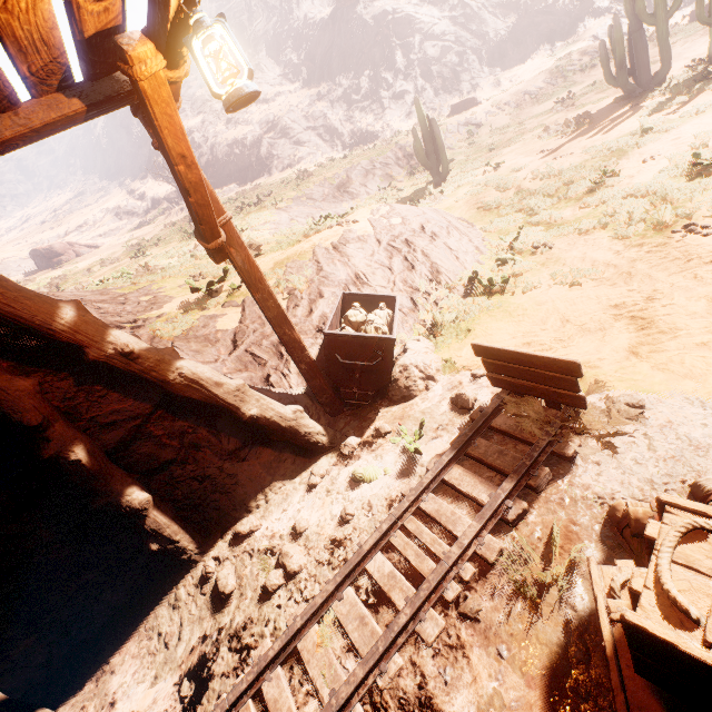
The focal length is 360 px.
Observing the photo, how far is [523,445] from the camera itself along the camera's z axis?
149 inches

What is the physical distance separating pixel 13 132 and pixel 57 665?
5.71 m

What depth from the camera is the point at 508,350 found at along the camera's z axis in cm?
365

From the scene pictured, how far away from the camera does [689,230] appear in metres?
6.04

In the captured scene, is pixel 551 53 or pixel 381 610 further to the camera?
pixel 551 53

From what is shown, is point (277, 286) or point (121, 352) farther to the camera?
point (277, 286)

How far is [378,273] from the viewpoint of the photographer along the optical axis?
757 centimetres

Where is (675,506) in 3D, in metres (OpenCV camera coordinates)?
(1.54, 0.73, 1.72)

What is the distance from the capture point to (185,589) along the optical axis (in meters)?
4.18

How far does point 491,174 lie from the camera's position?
608 inches

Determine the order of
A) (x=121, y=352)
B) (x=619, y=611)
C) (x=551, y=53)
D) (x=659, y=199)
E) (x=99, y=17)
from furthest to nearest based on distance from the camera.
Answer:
(x=551, y=53)
(x=659, y=199)
(x=121, y=352)
(x=99, y=17)
(x=619, y=611)

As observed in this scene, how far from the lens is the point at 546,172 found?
460 inches

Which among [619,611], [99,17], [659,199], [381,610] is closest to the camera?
[619,611]

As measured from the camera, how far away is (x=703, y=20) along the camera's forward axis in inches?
491

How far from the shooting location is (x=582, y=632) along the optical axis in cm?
235

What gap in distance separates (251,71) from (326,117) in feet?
174

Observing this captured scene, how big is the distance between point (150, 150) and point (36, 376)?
7590cm

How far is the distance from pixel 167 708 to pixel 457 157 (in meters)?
27.6

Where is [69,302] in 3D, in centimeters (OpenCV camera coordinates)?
(-272, -51, 338)

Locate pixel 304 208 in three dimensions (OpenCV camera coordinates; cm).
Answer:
(-313, -891, 2152)

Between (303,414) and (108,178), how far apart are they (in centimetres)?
8584

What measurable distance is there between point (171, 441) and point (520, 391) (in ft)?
13.3
